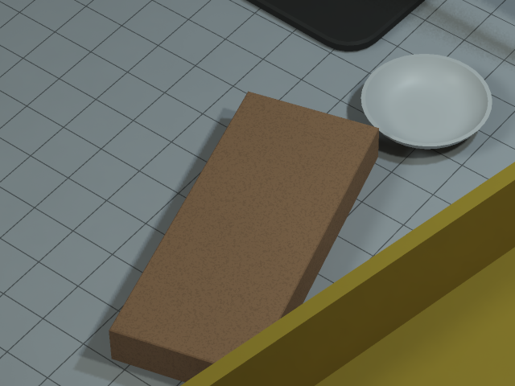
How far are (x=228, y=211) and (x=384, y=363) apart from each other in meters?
0.151

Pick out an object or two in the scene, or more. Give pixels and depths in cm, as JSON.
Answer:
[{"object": "bowl", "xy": [426, 100], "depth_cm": 162.0}]

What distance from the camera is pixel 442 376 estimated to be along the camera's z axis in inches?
57.16

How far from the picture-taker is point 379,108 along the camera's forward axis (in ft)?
5.283

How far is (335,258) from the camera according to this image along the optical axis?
1.525 metres

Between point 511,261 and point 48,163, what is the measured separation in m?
0.333

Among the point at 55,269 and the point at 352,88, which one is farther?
the point at 352,88

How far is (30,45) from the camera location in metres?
1.670

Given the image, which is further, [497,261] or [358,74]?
[358,74]

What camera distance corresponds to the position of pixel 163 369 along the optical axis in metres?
1.453

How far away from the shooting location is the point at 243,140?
5.113 feet

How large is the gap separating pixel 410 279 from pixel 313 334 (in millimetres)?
84

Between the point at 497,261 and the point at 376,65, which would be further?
the point at 376,65

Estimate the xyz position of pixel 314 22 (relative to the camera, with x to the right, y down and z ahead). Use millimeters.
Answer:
(42, -127, 1669)

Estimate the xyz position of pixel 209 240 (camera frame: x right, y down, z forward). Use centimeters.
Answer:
(-3.2, 3.1, 149.7)

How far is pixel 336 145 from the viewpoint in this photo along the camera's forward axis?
1554 millimetres

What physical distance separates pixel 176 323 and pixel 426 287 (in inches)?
6.52

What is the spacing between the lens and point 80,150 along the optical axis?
159.6 cm
